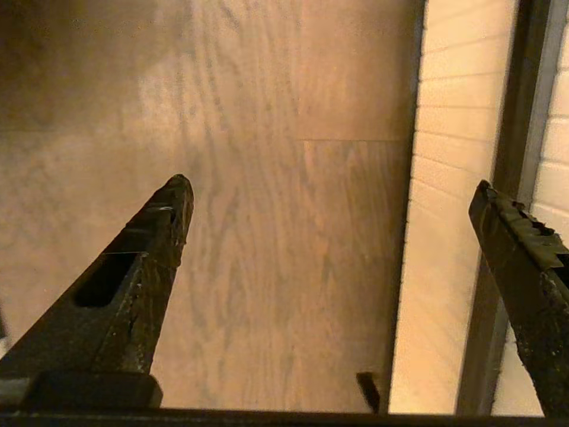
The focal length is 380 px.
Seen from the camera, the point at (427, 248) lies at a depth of 32.0 centimeters.
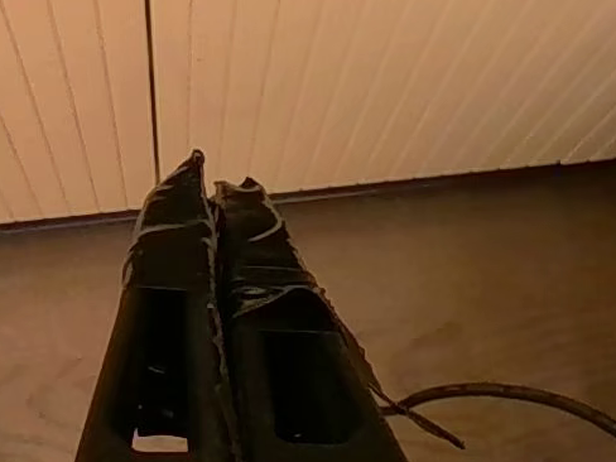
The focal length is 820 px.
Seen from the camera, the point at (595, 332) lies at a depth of 76.5 centimeters.
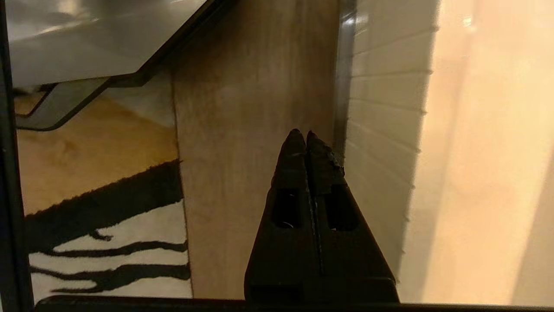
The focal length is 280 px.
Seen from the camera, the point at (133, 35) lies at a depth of 29.3 centimeters.
